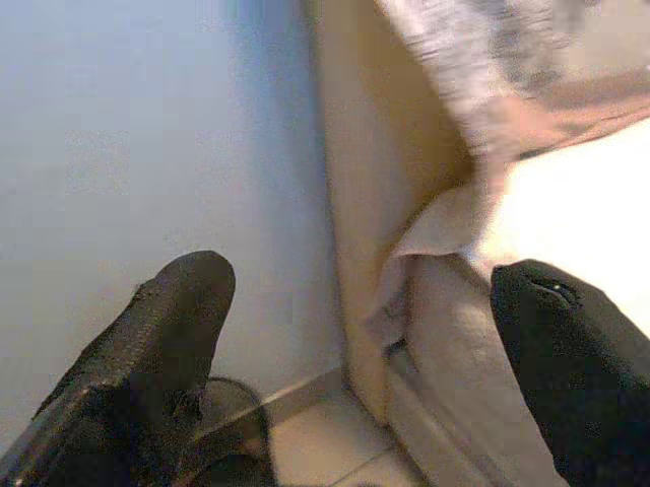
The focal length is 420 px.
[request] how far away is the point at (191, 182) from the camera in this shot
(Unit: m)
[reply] 0.622 m.
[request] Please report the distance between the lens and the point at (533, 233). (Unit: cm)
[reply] 48.4 cm.
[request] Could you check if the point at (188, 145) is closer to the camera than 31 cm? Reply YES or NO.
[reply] NO.
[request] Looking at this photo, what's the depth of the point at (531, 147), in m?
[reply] 0.606 m.
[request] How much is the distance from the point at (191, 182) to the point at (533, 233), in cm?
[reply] 47.6 cm.
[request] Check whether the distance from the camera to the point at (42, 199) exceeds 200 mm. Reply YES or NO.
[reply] YES.
